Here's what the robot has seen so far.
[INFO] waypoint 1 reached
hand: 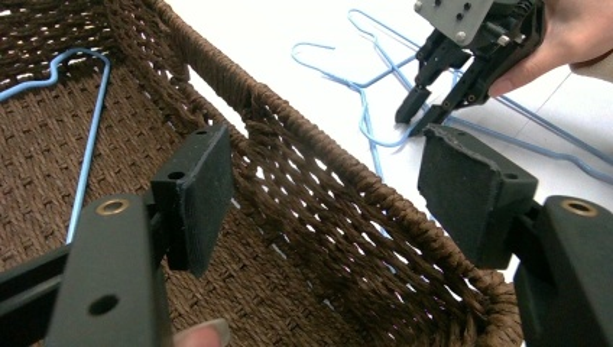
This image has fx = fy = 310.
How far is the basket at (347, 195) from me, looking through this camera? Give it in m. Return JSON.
{"answer_m": 0.145}
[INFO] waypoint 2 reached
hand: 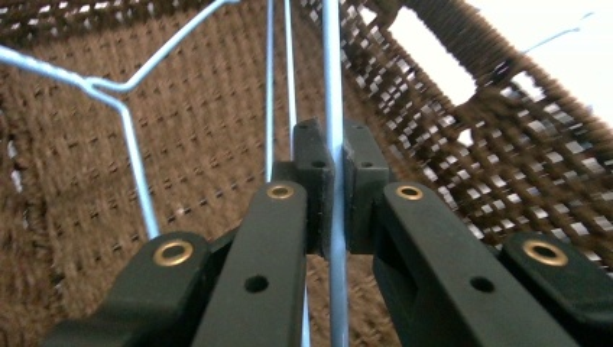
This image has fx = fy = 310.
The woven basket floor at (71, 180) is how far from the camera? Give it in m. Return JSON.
{"answer_m": 0.195}
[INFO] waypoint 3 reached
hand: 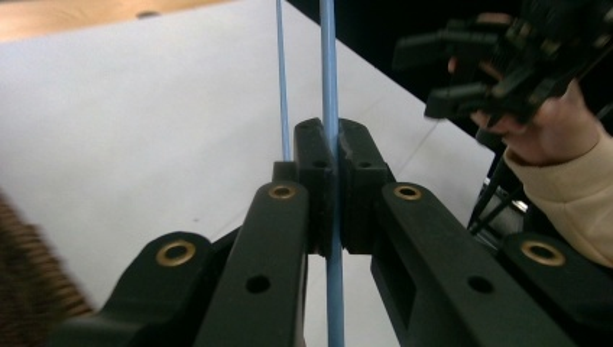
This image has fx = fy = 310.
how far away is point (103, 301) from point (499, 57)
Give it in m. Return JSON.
{"answer_m": 0.360}
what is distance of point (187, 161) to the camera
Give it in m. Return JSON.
{"answer_m": 0.310}
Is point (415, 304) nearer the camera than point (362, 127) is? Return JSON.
{"answer": true}
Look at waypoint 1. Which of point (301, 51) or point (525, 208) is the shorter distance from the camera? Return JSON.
{"answer": "point (525, 208)"}
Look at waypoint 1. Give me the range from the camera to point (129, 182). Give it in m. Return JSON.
{"answer_m": 0.241}
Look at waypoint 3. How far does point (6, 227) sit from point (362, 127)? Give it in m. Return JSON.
{"answer_m": 0.151}
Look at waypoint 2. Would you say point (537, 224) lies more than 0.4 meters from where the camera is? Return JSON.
{"answer": false}
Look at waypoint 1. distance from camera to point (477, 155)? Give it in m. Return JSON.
{"answer_m": 0.086}
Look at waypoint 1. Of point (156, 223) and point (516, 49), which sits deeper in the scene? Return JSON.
{"answer": "point (516, 49)"}
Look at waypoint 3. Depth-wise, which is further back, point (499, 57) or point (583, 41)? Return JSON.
{"answer": "point (499, 57)"}
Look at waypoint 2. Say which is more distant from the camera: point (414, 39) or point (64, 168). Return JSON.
{"answer": "point (414, 39)"}
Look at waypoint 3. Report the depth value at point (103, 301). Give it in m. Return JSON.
{"answer_m": 0.216}
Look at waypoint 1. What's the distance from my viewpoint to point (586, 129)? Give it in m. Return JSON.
{"answer_m": 0.371}
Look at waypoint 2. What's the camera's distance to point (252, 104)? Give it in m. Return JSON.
{"answer_m": 0.247}
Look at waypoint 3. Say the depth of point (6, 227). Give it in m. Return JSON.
{"answer_m": 0.130}
